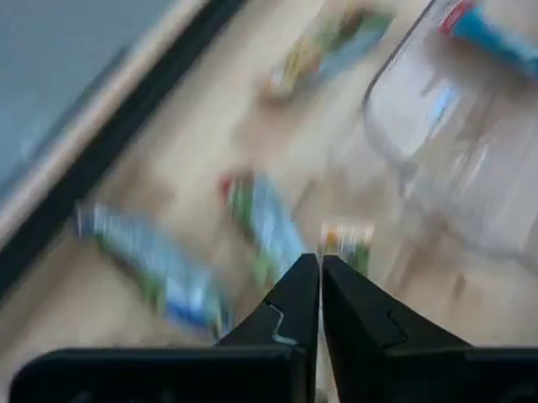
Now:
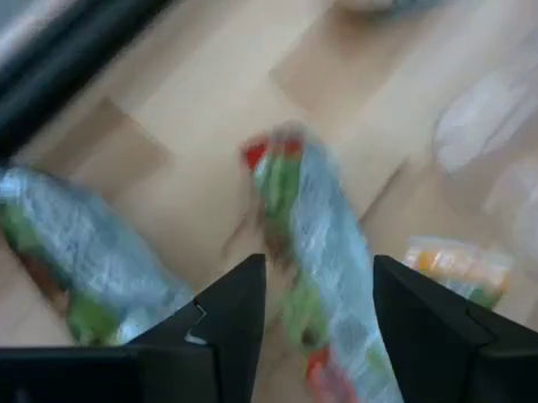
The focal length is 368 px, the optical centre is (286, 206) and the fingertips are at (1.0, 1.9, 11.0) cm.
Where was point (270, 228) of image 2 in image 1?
[240, 226]
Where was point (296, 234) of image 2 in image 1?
[256, 228]
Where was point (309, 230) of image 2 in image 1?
[263, 224]
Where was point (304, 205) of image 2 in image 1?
[258, 212]
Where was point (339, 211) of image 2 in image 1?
[278, 212]
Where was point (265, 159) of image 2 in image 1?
[232, 187]
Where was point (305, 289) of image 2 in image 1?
[264, 256]
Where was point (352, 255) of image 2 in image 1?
[288, 234]
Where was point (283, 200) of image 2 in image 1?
[246, 210]
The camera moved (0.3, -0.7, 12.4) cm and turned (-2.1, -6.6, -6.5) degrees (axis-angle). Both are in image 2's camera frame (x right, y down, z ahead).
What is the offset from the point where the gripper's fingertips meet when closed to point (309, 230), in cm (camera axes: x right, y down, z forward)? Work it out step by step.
Same point in image 1: (263, 224)
Lens distortion: small
Corrected for the turn = (263, 224) rotated by (2.1, 6.6, 6.5) degrees = (304, 210)
Parallax in y = 210 - 230 = -20 px
Pixels from centre = 210 - 206 = 4 px
Depth = (focal length * move down - pixels from centre * move ahead) / parallax = (368 * (-0.7) - 4 * 12.4) / (-20) = (-257.6 - 49.6) / (-20) = -307.2 / (-20) = 15.4 cm
Right of the camera = (x - centre x) * depth / focal length = (309 - 286) * 15.4 / 368 = 1.0 cm
Down from the camera = (y - centre y) * depth / focal length = (230 - 206) * 15.4 / 368 = 1.0 cm
From the fingertips = (right, down, depth) - fingertips = (1.0, 1.0, 15.4) - (1.0, 1.9, 11.0) = (0.0, -0.9, 4.4) cm
Between the fingers? no
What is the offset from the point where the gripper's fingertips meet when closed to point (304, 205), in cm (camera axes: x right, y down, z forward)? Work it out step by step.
Same point in image 1: (258, 212)
Lens distortion: small
Corrected for the turn = (258, 212) rotated by (2.1, 6.6, 6.5) degrees = (301, 198)
Parallax in y = 198 - 205 = -7 px, too small to triangulate
Depth by eye ~ 14.5 cm
Right of the camera = (x - centre x) * depth / focal length = (304 - 286) * 14.5 / 368 = 0.7 cm
Down from the camera = (y - centre y) * depth / focal length = (205 - 206) * 14.5 / 368 = 0.0 cm
From the fingertips = (right, down, depth) - fingertips = (0.7, 0.0, 14.5) - (1.0, 1.9, 11.0) = (-0.3, -1.9, 3.5) cm
Between the fingers? no
